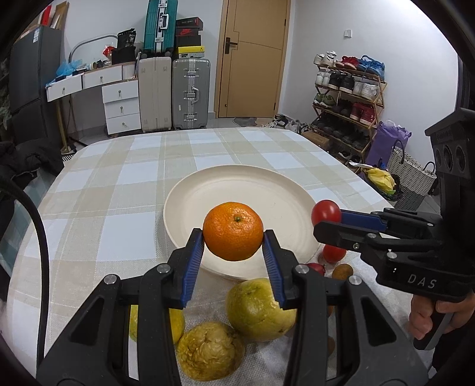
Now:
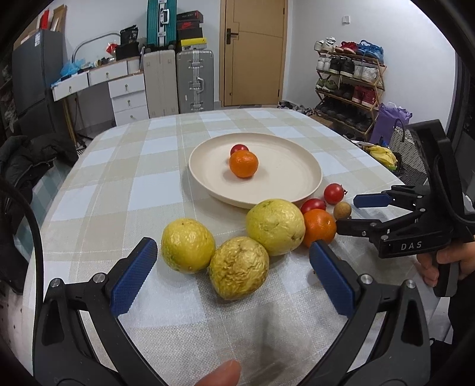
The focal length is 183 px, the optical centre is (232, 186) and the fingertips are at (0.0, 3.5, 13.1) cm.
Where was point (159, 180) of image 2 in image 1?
[132, 224]
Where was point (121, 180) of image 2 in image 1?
[92, 217]
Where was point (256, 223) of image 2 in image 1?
[237, 313]
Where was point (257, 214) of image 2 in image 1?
[239, 302]
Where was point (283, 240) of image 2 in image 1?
[268, 333]
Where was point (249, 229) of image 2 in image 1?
[228, 314]
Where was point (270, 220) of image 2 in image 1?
[254, 313]
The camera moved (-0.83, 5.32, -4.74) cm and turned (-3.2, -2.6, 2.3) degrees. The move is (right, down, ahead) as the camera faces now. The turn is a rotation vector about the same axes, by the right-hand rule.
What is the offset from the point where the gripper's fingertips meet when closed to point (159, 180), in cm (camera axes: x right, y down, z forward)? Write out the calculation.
In image 1: (132, 224)
Lens distortion: too large to triangulate
Estimated depth ≈ 27.3 cm
Right of the camera ≈ -11.6 cm
Down from the camera ≈ -1.0 cm
From the fingertips = (right, down, depth) − fingertips = (-11.6, -1.0, 27.3) − (0.0, 3.5, 13.1) = (-11.6, -4.5, 14.2) cm
Between the fingers? no
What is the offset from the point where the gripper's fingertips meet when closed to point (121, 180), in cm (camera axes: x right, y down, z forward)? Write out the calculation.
In image 1: (92, 217)
Lens distortion: too large to triangulate
Estimated depth ≈ 27.3 cm
Right of the camera ≈ -19.1 cm
Down from the camera ≈ -1.1 cm
From the fingertips = (right, down, depth) − fingertips = (-19.1, -1.1, 27.3) − (0.0, 3.5, 13.1) = (-19.1, -4.6, 14.2) cm
Between the fingers? no
